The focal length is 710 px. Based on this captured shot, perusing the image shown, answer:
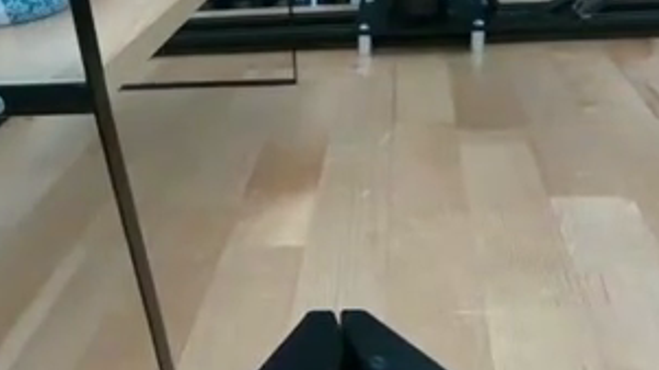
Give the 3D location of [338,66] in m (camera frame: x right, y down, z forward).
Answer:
(0.007, -0.112, 0.683)

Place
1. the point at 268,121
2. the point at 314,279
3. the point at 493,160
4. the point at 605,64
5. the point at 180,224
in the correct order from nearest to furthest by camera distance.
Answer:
the point at 314,279 → the point at 180,224 → the point at 493,160 → the point at 268,121 → the point at 605,64

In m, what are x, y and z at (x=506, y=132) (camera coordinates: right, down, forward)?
(0.127, -0.038, 0.528)

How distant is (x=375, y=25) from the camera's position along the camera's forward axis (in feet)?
2.30

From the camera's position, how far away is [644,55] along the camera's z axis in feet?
2.16

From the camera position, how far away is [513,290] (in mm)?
363

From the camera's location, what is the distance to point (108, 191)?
1.582 ft

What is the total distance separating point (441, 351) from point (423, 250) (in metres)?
0.08

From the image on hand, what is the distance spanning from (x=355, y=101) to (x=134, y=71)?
360mm

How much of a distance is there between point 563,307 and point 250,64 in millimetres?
441

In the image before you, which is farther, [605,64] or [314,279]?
[605,64]

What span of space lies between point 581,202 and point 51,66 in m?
0.32

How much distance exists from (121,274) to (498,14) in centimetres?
48.2

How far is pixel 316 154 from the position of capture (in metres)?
0.51

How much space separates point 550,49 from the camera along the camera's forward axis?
2.261 feet

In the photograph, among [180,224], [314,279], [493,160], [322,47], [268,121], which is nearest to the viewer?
[314,279]

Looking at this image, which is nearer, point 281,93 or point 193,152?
point 193,152

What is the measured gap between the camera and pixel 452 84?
2.045 ft

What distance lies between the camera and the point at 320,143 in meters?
0.53

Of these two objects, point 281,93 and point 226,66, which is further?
point 226,66

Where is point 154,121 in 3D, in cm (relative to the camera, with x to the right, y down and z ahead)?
(-14.8, -5.3, 58.8)

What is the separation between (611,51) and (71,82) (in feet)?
1.86

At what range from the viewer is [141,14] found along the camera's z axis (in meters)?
0.29
